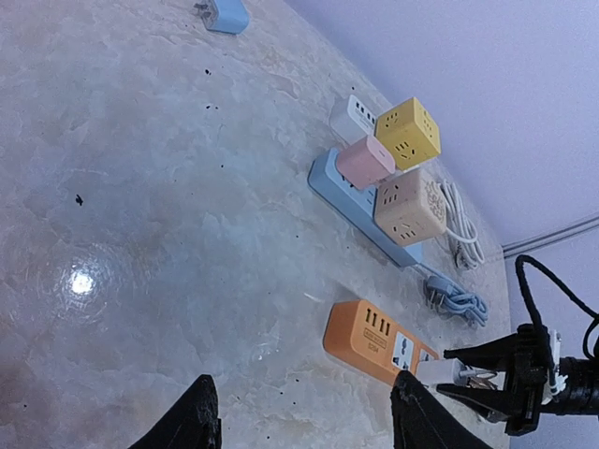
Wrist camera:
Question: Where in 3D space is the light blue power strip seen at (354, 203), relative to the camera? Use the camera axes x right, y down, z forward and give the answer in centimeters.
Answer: 5.3, -2.1, 32.5

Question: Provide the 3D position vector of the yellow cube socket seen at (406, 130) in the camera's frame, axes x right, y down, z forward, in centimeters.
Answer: 12.1, -10.8, 35.4

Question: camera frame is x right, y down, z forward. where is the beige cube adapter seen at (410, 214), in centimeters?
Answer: 10.5, -1.0, 30.5

